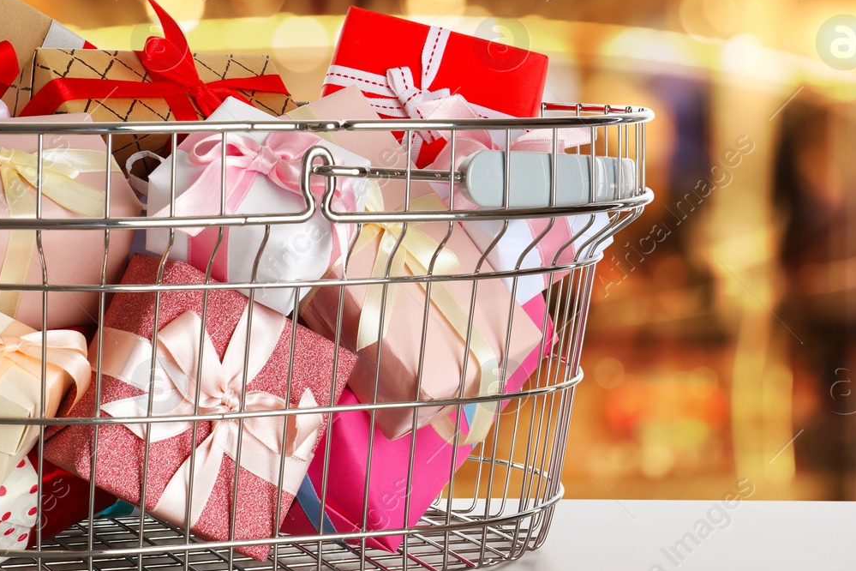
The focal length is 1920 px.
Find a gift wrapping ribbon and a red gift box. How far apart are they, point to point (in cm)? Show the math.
Gift wrapping ribbon: at (15, 192), depth: about 87.3 cm
Red gift box: at (218, 393), depth: about 85.5 cm
Difference across the image: about 12.9 cm
Depth difference = 87.3 - 85.5 = 1.8 cm
Distance = sqrt(difference across the image^2 + depth difference^2) = sqrt(12.9^2 + 1.8^2) = 13.0 cm
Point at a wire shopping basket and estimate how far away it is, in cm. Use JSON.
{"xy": [177, 345], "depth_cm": 84.4}
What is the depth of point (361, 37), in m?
1.112
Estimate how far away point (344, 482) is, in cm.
91.1
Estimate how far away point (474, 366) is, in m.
0.897
